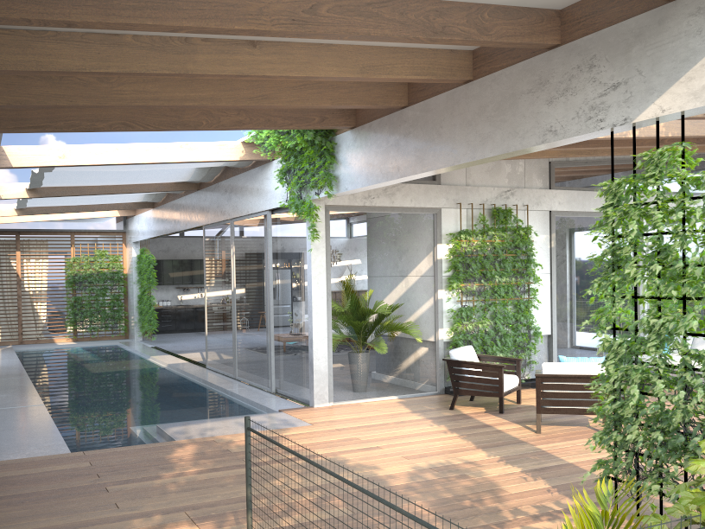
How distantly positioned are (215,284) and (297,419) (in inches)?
213

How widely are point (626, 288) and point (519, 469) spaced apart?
217 centimetres

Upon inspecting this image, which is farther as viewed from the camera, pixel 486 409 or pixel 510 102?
pixel 486 409

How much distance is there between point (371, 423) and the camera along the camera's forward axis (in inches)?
349

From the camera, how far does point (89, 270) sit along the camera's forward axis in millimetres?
21436

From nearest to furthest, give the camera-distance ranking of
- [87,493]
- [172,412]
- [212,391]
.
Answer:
[87,493] < [172,412] < [212,391]

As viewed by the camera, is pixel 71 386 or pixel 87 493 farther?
pixel 71 386

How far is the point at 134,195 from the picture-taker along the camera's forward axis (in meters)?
17.2

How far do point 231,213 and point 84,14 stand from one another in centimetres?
880

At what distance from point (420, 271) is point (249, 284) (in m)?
3.04

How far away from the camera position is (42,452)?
7750 millimetres

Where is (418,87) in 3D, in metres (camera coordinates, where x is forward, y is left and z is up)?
(7.57, -0.65, 1.73)

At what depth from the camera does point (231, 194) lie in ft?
42.7

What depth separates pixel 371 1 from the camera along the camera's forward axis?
16.5 feet

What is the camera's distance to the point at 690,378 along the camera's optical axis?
15.5ft

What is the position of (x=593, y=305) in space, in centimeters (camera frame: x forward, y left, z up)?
(1220, -386, -66)

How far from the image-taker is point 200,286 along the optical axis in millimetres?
24792

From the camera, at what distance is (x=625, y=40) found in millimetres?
5144

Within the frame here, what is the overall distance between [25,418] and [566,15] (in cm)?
790

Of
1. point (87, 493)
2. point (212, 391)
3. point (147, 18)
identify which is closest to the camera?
point (147, 18)

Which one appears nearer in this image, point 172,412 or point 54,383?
point 172,412

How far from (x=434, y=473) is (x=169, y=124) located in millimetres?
4336

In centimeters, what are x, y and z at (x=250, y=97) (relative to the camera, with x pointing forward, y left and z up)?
(703, 92, 152)
